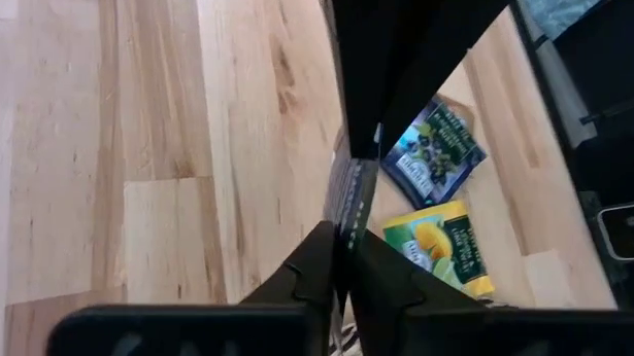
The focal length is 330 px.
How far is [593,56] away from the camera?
1784mm

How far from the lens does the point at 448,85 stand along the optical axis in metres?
0.281

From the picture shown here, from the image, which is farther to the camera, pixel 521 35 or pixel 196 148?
pixel 521 35

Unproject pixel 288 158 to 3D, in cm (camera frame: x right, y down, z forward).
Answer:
(-1.8, -1.2, 20.4)

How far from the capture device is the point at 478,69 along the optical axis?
30.4 cm

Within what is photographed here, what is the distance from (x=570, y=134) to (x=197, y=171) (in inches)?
13.78

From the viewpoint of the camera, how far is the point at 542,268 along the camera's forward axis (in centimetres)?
26.0

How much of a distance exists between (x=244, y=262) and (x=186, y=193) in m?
0.048

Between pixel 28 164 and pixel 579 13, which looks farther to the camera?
pixel 579 13

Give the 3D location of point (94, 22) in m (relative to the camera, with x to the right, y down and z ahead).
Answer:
(-0.124, -0.087, 0.184)

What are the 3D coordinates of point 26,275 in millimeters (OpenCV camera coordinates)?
(-125, 42, 140)

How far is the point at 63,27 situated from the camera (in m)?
0.177

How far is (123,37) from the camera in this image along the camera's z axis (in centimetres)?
18.8

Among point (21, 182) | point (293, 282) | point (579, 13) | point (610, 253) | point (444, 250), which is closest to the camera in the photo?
point (293, 282)

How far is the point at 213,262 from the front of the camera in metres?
0.171

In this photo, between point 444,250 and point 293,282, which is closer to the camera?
point 293,282

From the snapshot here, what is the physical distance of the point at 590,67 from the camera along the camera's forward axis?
1.797 m

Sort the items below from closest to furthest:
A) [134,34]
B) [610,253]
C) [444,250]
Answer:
[134,34] < [444,250] < [610,253]

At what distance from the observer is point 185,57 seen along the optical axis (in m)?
0.198

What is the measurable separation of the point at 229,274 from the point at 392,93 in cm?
13.4

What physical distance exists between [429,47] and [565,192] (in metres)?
0.308

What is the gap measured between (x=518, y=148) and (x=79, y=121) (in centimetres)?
32.1

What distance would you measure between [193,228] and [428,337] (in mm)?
147
